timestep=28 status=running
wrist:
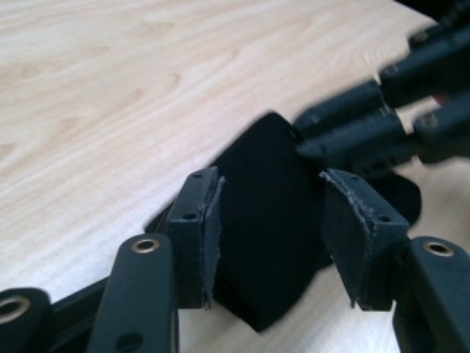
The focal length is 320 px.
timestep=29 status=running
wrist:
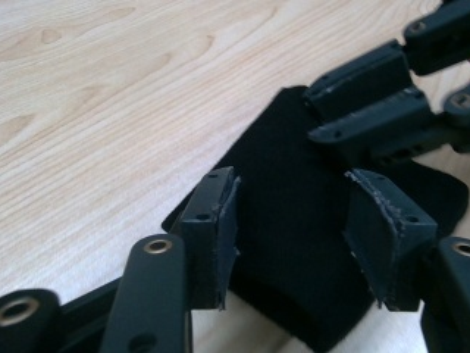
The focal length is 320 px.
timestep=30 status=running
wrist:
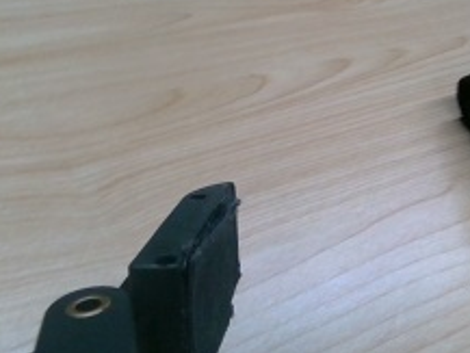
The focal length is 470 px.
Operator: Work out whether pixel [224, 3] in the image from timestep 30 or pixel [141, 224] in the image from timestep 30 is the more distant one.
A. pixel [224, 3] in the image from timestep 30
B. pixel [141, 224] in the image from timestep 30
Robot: A
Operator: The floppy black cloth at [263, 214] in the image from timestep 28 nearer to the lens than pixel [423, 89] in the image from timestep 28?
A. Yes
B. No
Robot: A
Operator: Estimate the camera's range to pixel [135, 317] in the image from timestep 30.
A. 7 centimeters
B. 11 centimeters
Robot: A
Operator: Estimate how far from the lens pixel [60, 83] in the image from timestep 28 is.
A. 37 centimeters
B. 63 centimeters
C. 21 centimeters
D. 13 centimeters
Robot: C
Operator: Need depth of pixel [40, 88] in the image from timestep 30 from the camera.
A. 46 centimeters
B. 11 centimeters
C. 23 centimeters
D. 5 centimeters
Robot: C
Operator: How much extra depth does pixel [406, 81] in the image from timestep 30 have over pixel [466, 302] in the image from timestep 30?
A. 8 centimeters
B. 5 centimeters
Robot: A
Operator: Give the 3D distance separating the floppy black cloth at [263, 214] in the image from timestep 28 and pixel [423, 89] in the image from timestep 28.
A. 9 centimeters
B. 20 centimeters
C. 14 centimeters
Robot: A
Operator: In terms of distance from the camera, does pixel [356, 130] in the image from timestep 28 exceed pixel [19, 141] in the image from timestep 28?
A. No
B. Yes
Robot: A
